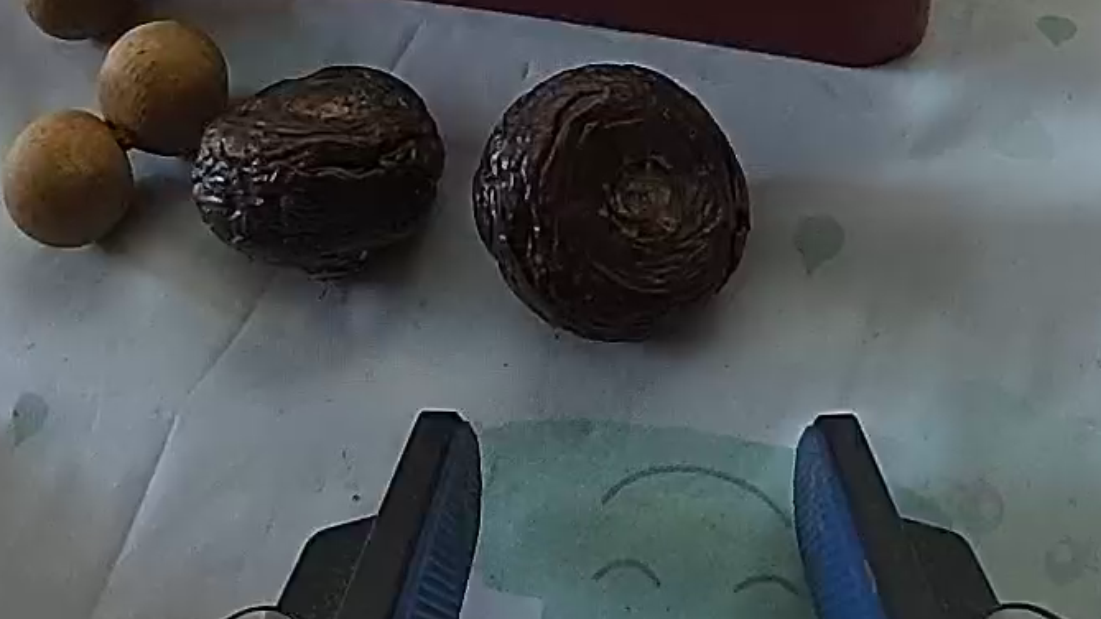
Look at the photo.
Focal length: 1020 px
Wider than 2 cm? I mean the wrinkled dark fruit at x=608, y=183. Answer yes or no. Yes.
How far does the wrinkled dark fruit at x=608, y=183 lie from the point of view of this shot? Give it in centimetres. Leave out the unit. 13.2
